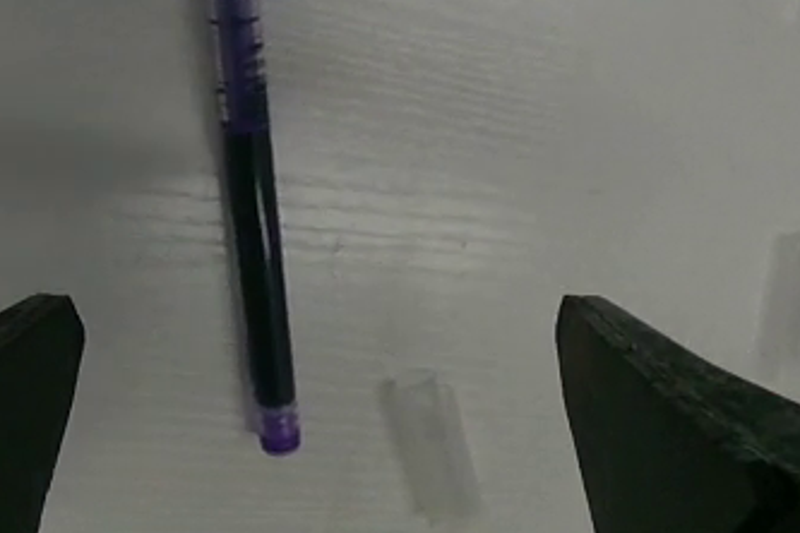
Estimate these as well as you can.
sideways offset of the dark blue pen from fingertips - 1.4 centimeters to the left
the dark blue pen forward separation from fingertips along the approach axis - 3.7 centimeters
